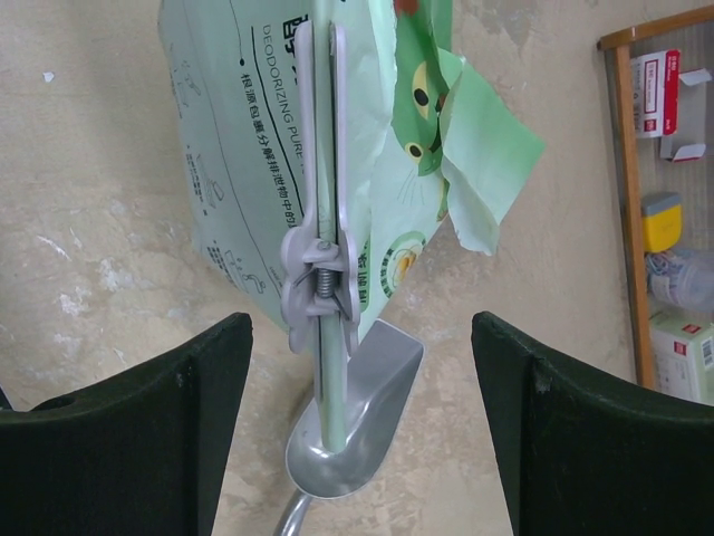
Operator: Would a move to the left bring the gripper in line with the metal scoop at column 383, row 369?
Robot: no
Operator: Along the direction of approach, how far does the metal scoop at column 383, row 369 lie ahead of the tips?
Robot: Something like 3.1 inches.
